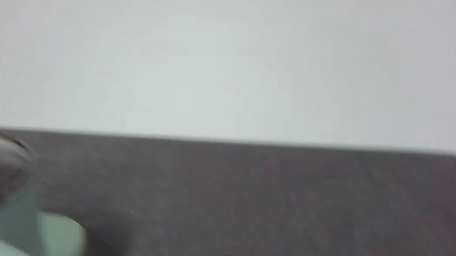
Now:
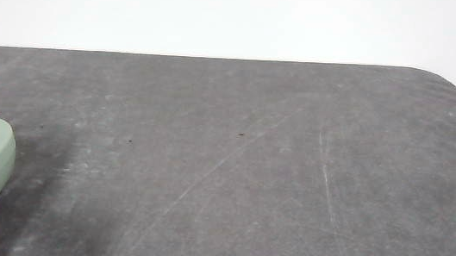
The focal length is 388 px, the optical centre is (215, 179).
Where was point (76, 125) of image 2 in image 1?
[132, 213]
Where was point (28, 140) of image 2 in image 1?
[91, 228]
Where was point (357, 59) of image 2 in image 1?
[396, 145]
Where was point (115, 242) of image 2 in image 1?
out of view
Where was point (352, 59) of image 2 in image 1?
[391, 145]
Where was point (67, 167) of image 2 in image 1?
out of view
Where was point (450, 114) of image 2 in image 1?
out of view
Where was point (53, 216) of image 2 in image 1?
out of view
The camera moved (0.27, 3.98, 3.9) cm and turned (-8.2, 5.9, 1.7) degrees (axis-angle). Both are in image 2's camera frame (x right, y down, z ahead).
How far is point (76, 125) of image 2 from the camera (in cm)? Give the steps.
In image 1: (132, 213)
Lens distortion: small
Without the rotation = (132, 213) rotated by (8.2, -5.9, -1.7) degrees = (90, 161)
Shift in y = 161 − 125 = 36 px
Pixels from centre = 161 − 179 = -18 px
Depth = (focal length × move down − pixels from centre × move ahead) / shift = (388 × 3.98 − (-18) × 3.9) / 36 = (1544.24 − (-70.2)) / 36 = 1614.44 / 36 = 44.8 cm
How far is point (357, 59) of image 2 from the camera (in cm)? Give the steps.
In image 1: (396, 145)
Lens distortion: small
Without the rotation = (396, 145) rotated by (8.2, -5.9, -1.7) degrees = (351, 86)
Shift in y = 86 − 59 = 27 px
Pixels from centre = 86 − 179 = -93 px
Depth = (focal length × move down − pixels from centre × move ahead) / shift = (388 × 3.98 − (-93) × 3.9) / 27 = (1544.24 − (-362.7)) / 27 = 1906.94 / 27 = 70.6 cm
